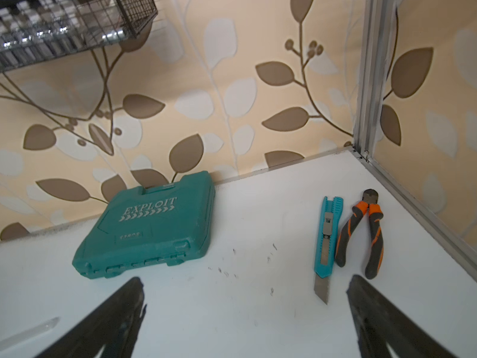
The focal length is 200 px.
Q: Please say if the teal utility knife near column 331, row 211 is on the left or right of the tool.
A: right
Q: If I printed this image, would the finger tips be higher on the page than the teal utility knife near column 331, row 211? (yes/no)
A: No.
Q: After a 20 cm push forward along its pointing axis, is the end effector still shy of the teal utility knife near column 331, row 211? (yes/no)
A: Yes.
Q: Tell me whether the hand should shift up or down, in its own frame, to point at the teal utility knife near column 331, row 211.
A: Down.
